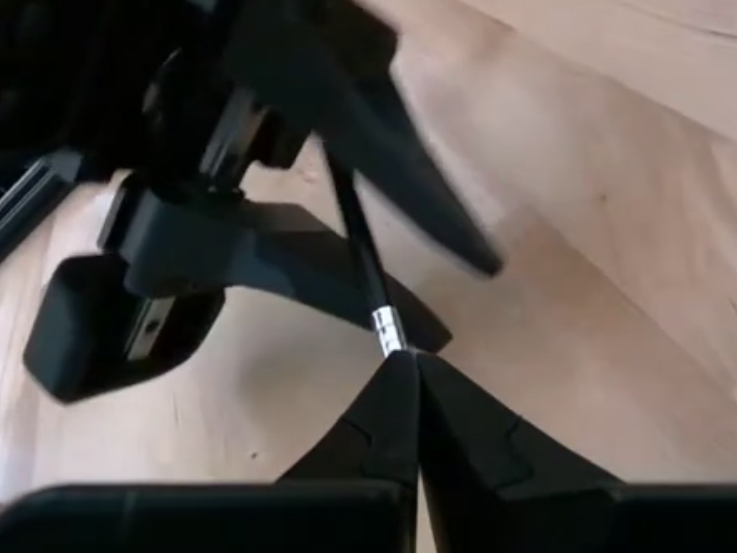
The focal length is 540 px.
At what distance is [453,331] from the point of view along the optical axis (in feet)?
0.517

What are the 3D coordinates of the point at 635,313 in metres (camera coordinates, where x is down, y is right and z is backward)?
(0.009, 0.064, -0.129)

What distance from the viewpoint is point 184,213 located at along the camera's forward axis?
0.134 m

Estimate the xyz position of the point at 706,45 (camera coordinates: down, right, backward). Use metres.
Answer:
(-0.067, 0.099, -0.158)

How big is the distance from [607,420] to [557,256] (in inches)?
1.90

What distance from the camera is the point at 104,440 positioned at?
0.237 meters

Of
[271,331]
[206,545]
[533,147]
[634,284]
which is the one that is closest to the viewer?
[206,545]

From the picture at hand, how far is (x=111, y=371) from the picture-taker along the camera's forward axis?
6.58 inches

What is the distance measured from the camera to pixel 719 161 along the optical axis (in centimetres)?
13.7

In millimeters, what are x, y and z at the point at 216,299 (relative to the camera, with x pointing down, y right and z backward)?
(9, -55, -196)

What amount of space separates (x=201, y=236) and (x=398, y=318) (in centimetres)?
5.4

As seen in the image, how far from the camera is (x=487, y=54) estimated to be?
219mm

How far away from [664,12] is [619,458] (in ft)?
0.473

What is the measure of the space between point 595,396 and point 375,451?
0.079 metres

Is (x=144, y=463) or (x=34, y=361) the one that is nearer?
(x=34, y=361)

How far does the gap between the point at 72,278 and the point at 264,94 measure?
0.255 feet

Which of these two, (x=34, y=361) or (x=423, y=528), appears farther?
(x=34, y=361)

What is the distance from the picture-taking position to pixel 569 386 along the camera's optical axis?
0.424 feet

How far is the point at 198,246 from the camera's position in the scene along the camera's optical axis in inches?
5.42

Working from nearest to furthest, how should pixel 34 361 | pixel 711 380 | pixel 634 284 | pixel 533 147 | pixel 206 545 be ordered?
1. pixel 206 545
2. pixel 711 380
3. pixel 634 284
4. pixel 34 361
5. pixel 533 147

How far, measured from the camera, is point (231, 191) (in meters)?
0.161

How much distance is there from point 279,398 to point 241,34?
11.6cm
